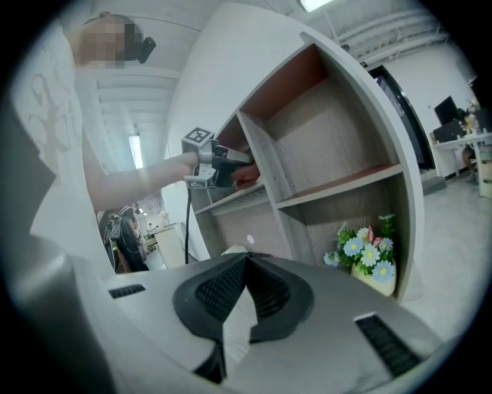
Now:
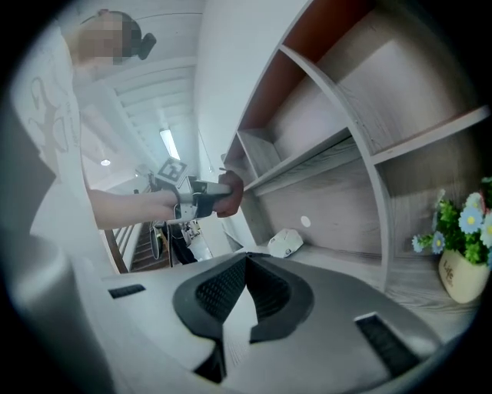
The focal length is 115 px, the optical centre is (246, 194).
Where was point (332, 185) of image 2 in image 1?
[267, 213]
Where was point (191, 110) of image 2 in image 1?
[164, 120]
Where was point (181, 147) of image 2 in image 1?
[147, 154]
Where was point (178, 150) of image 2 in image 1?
[143, 157]
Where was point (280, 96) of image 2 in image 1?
[236, 142]
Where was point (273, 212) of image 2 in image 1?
[226, 230]
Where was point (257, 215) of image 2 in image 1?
[213, 232]
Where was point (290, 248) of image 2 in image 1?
hidden
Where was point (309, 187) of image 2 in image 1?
[252, 213]
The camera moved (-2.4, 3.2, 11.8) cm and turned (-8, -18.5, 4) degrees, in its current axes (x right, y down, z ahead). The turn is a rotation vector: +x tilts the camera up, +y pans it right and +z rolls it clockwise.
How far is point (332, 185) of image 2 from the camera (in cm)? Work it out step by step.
Same point in image 1: (267, 213)
Lens distortion: too large to triangulate
Depth by eye ≈ 29.8 cm
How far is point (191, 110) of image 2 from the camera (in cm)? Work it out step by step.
Same point in image 1: (164, 120)
Lens distortion: too large to triangulate
Depth by eye ≈ 177.6 cm
